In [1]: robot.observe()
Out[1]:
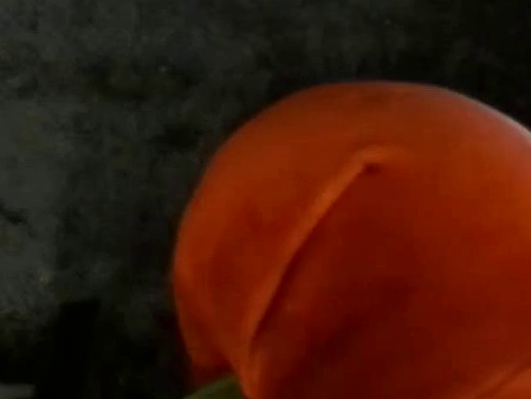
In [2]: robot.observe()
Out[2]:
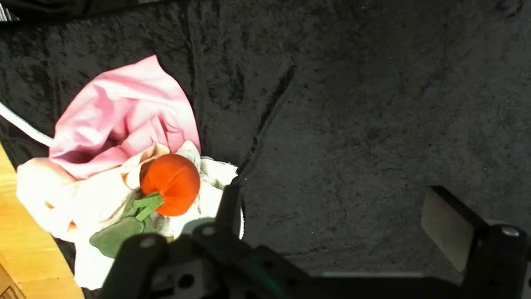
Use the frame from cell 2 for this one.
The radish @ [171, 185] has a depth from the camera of 44 cm.
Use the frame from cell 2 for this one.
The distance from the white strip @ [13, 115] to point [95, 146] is 18 cm.
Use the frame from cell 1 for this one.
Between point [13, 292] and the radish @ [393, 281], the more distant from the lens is point [13, 292].
